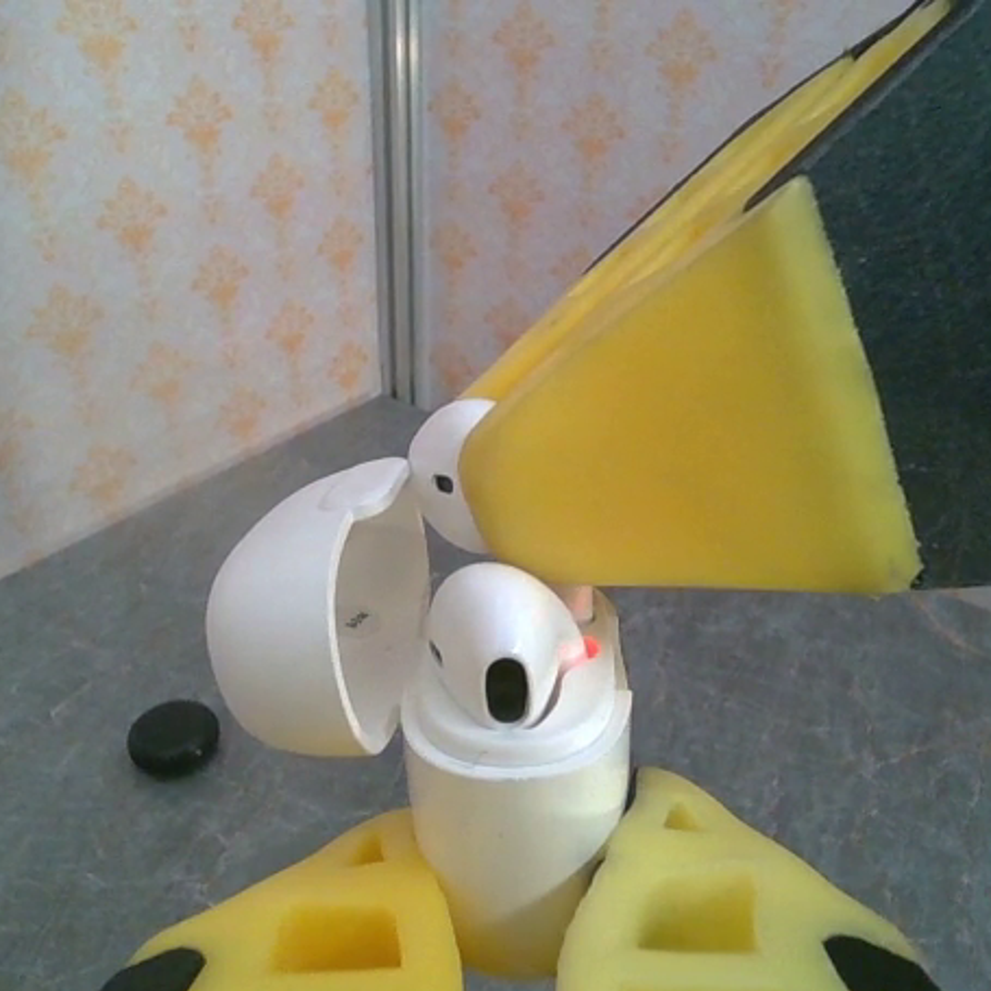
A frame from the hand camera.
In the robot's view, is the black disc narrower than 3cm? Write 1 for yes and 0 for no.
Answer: 0
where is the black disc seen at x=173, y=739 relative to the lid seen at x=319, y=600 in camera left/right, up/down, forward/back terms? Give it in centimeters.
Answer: left by 16.9, down by 11.4, forward by 40.6
